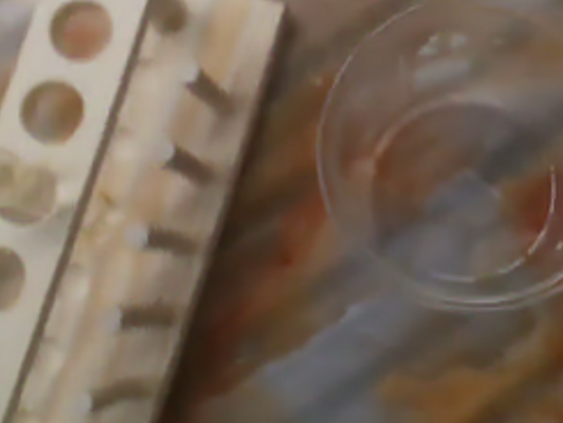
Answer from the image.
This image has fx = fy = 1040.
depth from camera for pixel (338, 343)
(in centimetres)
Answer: 41.6 centimetres.
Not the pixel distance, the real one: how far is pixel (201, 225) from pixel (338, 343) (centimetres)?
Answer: 7.1 centimetres.
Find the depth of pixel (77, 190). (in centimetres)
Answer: 35.0 centimetres.
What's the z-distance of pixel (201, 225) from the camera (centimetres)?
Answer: 41.5 centimetres.
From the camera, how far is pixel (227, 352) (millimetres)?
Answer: 422 millimetres.
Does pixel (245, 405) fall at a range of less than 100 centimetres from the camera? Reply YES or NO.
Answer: YES.
